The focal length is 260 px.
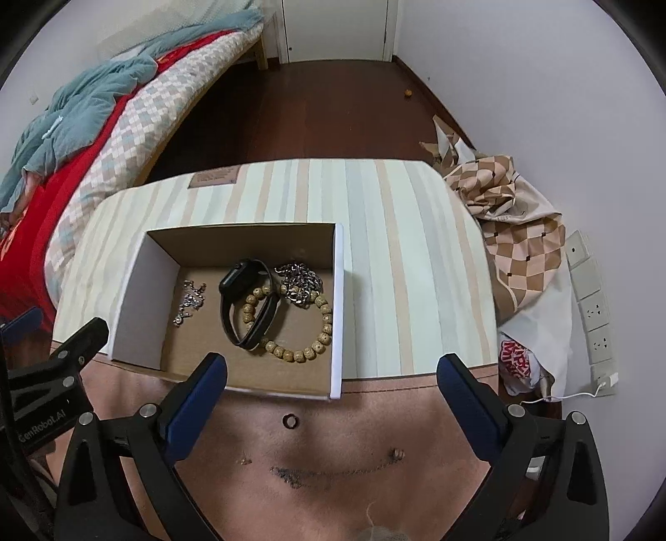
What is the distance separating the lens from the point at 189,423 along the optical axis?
2.61 inches

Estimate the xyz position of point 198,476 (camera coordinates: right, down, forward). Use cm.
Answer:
(-12.2, 17.7, 16.0)

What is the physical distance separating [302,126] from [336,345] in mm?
1186

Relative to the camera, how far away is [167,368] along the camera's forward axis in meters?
0.202

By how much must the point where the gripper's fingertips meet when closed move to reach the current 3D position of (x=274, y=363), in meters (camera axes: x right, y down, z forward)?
(-0.049, 0.032, 0.077)

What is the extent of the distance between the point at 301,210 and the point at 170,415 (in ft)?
0.798

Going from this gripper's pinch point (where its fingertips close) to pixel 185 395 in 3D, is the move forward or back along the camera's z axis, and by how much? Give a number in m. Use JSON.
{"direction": "back", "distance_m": 0.059}

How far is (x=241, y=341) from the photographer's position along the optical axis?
191mm

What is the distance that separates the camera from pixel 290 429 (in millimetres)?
185

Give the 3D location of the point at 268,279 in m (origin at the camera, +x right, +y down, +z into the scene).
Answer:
(-0.059, -0.004, 0.232)

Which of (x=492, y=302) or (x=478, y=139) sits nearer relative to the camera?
(x=492, y=302)

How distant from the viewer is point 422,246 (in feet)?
0.817

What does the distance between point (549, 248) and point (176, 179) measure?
30.65 inches

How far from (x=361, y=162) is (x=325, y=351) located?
0.762 ft

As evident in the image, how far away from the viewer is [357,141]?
98.5cm

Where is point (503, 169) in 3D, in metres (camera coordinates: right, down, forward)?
(0.431, -0.286, 0.493)

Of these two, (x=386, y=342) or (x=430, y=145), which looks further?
(x=430, y=145)

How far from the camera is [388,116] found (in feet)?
3.547

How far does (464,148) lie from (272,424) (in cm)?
85.3

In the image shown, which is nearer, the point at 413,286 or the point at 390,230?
the point at 413,286

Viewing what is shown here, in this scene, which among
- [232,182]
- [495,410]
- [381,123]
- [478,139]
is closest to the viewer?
[495,410]

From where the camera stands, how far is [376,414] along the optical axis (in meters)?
0.190

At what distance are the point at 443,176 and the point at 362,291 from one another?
0.559 m

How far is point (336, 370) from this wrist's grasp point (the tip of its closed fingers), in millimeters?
16

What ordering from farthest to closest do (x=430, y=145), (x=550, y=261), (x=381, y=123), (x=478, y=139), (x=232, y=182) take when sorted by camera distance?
(x=381, y=123)
(x=478, y=139)
(x=430, y=145)
(x=550, y=261)
(x=232, y=182)

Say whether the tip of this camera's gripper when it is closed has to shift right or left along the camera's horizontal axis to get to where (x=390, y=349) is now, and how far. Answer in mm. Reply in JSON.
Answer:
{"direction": "right", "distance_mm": 49}

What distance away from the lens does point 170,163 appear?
0.968 meters
